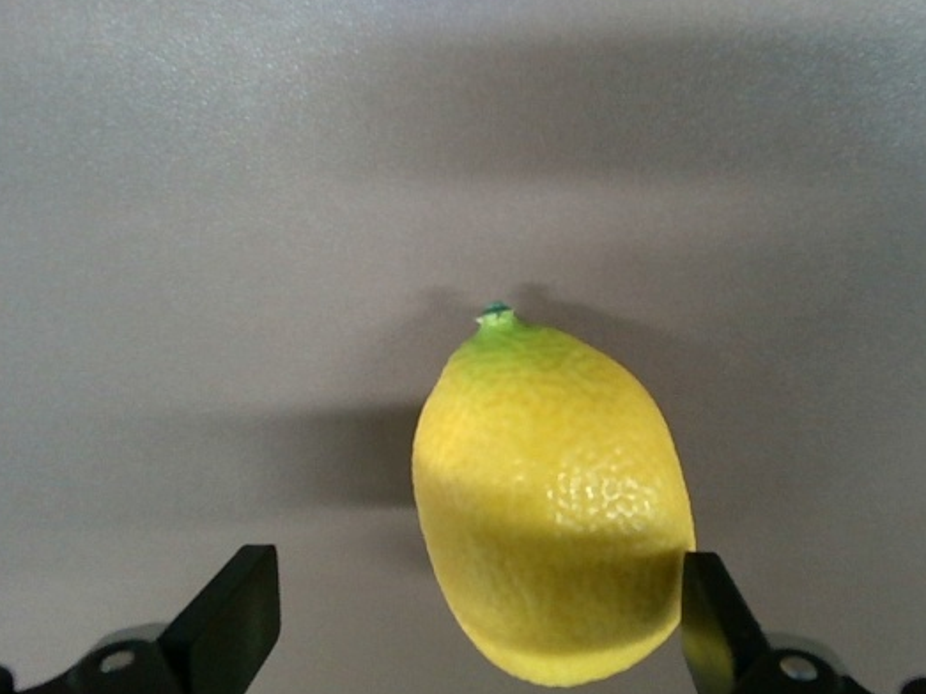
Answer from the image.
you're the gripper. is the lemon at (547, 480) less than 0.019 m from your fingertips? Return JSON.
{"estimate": false}
